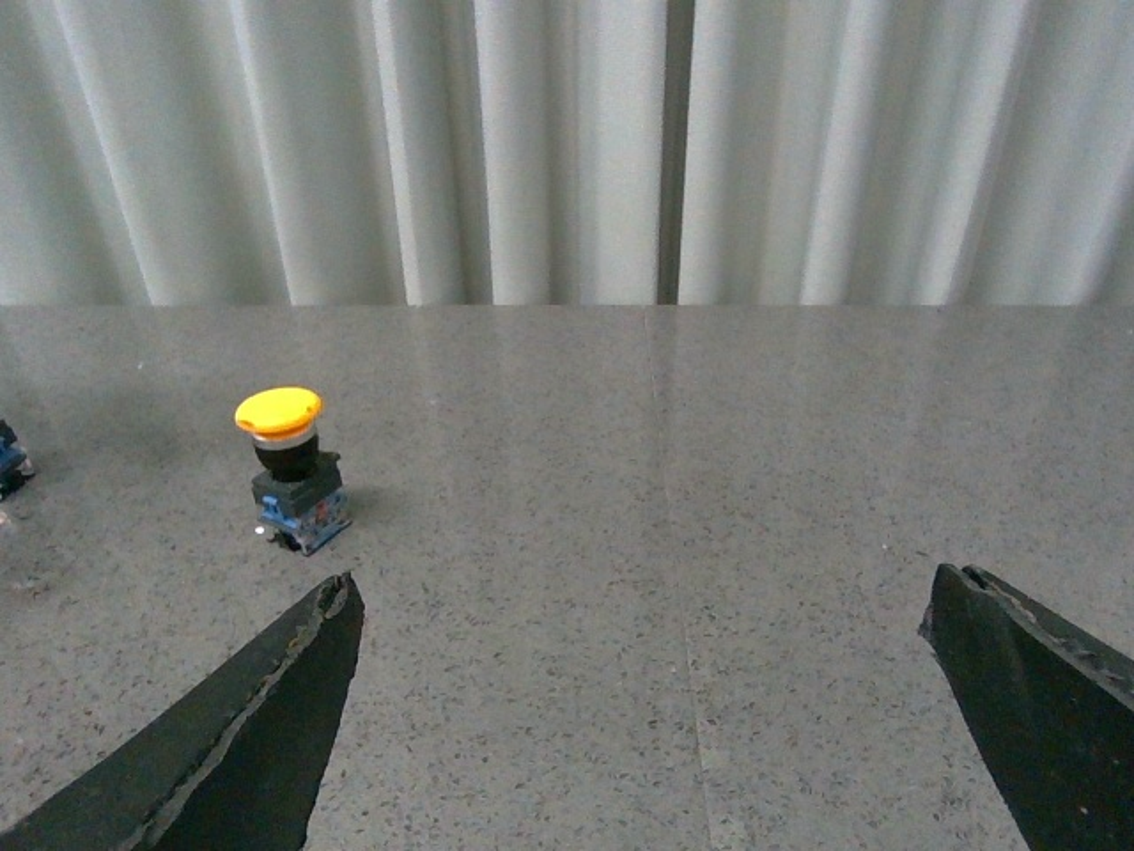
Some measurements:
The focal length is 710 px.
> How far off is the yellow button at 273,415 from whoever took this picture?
0.320m
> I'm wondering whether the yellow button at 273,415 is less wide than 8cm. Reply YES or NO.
YES
